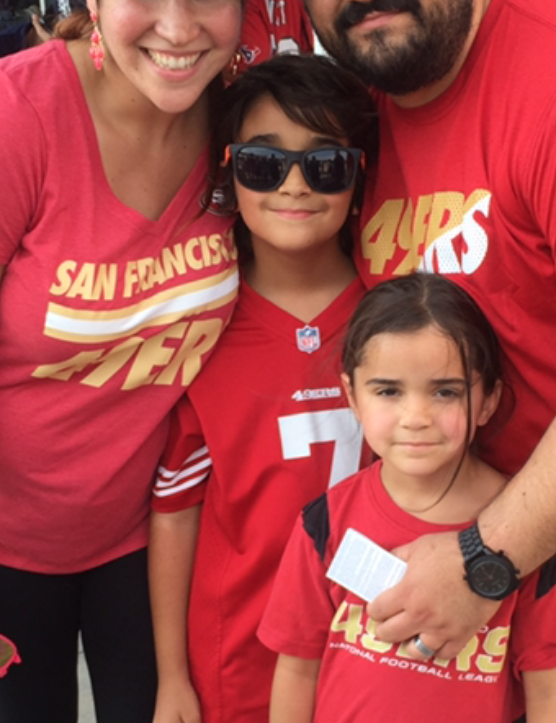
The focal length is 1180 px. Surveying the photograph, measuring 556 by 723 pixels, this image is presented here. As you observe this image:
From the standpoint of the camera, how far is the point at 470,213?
1.63 metres

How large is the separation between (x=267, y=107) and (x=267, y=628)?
0.75m

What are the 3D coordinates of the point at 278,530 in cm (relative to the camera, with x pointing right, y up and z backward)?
(0, -26, -180)

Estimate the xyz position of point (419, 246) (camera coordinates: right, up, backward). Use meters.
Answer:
(0.20, 0.16, -1.70)

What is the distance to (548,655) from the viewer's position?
1.59 meters

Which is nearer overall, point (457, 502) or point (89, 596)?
point (457, 502)

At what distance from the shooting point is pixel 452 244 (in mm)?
1659

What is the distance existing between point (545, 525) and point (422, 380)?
250 mm

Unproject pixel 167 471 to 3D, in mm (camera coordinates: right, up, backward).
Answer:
(-176, -178, -1900)

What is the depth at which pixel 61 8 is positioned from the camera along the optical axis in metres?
2.59

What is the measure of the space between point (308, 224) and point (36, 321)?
421 millimetres

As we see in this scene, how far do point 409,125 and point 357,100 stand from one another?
0.10m

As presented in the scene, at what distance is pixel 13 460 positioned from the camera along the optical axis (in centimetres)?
191

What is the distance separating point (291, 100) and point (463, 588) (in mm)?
739

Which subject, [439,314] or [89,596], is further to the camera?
[89,596]

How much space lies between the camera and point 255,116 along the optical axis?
1.77 m

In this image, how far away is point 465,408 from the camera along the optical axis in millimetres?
1590

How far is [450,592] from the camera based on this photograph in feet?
4.98

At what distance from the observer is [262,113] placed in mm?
1763

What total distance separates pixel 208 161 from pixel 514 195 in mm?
510
